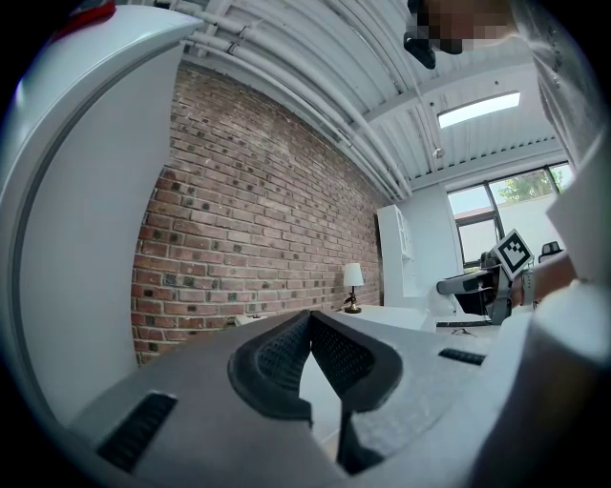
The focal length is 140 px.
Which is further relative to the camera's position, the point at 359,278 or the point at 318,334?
the point at 359,278

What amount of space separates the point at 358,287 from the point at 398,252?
70.9 centimetres

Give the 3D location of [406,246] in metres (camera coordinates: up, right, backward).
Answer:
(-0.067, 1.374, -1.775)

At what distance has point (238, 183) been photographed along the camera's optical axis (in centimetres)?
70.9

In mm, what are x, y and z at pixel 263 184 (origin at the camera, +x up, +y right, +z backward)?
(347, -262, -821)

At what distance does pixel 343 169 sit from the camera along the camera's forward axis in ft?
5.054

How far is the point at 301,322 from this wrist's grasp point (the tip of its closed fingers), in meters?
0.025

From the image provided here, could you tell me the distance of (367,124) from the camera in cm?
122.1

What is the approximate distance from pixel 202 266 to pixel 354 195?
1.591m

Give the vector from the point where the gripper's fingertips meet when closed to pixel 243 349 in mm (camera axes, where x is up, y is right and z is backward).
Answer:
(4, -37, 56)

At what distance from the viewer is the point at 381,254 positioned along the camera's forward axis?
186.2 centimetres

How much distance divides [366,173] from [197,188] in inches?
86.52

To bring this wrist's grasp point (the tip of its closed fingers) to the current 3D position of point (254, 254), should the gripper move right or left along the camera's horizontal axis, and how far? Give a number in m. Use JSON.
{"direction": "left", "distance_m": 0.281}

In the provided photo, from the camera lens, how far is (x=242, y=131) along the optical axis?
0.753 m

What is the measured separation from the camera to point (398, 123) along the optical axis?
143.8 cm

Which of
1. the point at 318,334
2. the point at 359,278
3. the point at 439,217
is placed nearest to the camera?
the point at 318,334

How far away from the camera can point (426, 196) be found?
2325mm

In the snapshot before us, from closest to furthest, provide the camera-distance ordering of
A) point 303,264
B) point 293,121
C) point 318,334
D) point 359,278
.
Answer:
point 318,334 < point 303,264 < point 359,278 < point 293,121

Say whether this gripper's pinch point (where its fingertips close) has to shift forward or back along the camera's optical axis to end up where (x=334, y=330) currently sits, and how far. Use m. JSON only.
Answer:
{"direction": "back", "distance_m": 0.036}

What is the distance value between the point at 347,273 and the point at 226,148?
1155 mm

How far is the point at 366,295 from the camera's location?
4.634 feet

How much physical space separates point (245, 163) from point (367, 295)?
1601 millimetres

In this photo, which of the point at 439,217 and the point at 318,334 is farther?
the point at 439,217

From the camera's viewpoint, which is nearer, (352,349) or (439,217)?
(352,349)

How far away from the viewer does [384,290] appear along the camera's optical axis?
1.595 meters

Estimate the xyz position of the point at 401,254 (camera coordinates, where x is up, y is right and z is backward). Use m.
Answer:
(-0.160, 1.121, -1.536)

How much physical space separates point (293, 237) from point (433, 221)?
2.796 meters
